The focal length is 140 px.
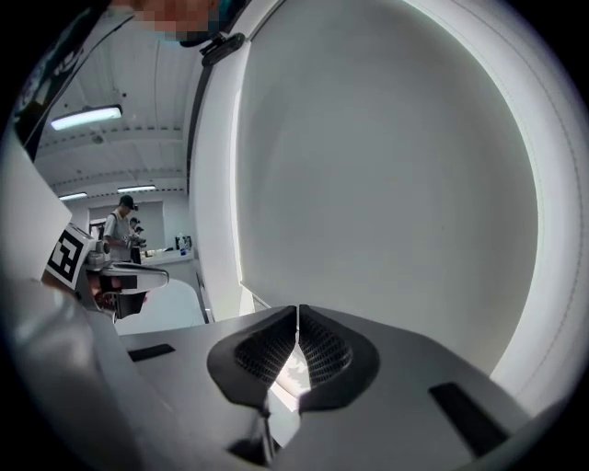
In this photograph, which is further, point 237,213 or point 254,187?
point 237,213

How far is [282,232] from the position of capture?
0.375 metres

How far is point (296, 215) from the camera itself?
327 millimetres

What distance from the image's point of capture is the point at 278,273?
414 mm

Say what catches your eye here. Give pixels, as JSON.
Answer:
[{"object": "person", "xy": [121, 235]}]

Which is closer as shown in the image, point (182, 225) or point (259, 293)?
point (259, 293)

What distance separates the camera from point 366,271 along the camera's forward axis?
0.214 metres

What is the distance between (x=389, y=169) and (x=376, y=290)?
190 millimetres

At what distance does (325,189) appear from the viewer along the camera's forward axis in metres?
0.259

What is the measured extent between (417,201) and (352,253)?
0.432 feet

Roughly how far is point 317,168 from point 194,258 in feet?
5.747

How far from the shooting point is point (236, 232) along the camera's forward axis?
2.091 ft

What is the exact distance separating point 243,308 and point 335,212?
0.677 metres

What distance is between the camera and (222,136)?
57.2 centimetres

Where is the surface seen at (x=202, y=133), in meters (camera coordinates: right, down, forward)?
(-0.449, -0.494, 0.513)

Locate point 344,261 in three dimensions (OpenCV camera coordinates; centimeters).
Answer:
(9.3, 4.9, 24.4)

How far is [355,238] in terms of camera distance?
0.224 m
